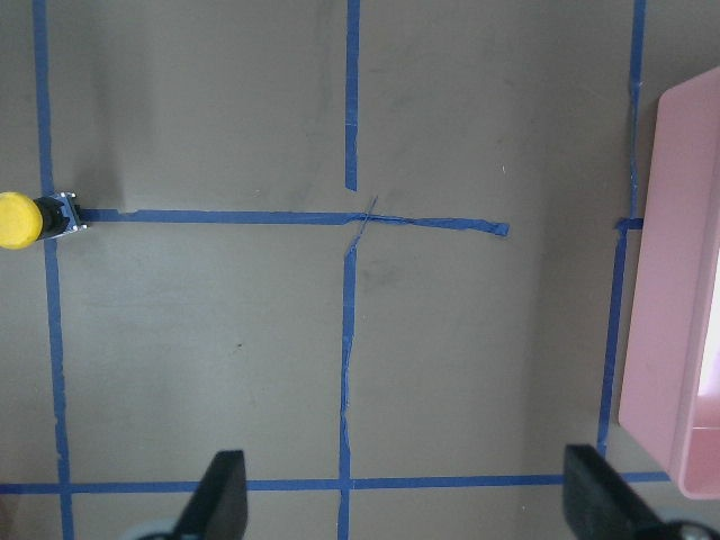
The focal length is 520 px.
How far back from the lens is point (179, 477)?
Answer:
45.7 centimetres
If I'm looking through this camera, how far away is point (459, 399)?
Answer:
46.4 centimetres
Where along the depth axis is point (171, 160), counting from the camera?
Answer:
41.9 centimetres
